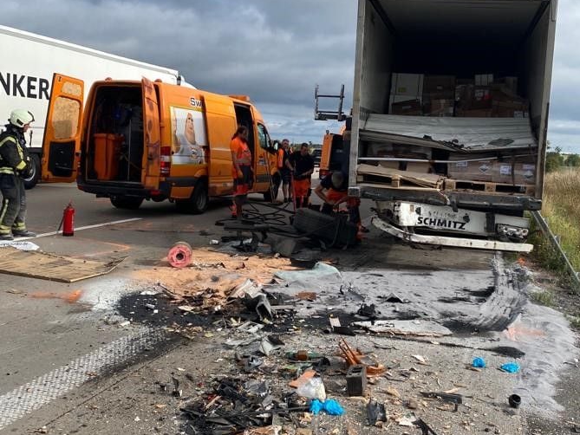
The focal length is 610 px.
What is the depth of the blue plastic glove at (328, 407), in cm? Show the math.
Edges: (309, 405), (343, 408)
Actual size ≈ 21.2 cm
Size in the image = √((343 - 309)² + (408 - 405)²) = 34 px
Distance = focal length × actual size / size in the image = 610 × 21.2 / 34 = 380.4 cm
